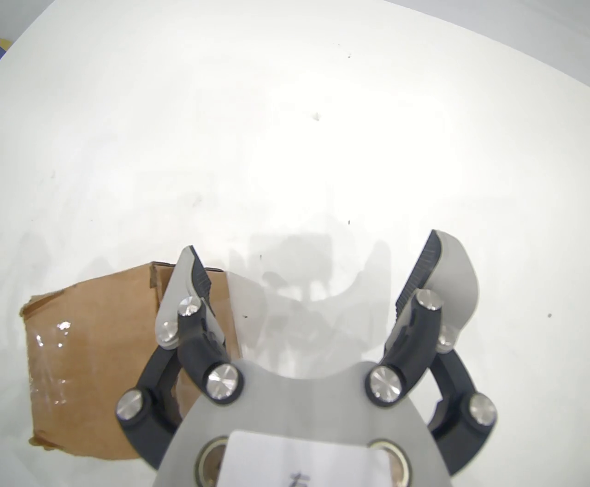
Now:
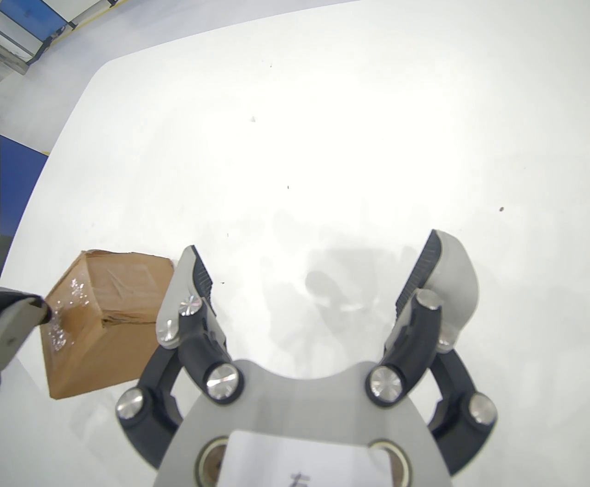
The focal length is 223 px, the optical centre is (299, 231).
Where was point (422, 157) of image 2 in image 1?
[497, 237]
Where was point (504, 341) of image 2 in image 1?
[519, 430]
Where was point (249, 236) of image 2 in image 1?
[290, 265]
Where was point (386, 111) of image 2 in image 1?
[473, 172]
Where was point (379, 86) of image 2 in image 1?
[470, 138]
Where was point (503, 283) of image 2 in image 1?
[533, 380]
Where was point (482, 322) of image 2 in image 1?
[508, 412]
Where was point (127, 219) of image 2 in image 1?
[110, 183]
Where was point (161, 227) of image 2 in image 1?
[164, 212]
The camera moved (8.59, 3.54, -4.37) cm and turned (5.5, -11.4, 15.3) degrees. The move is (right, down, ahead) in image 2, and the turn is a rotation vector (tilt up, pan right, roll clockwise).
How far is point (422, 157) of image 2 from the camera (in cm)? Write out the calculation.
In image 1: (497, 237)
Lens distortion: too large to triangulate
Depth: about 18.4 cm
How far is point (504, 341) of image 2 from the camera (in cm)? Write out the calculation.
In image 1: (519, 430)
Lens distortion: too large to triangulate
Depth: about 13.6 cm
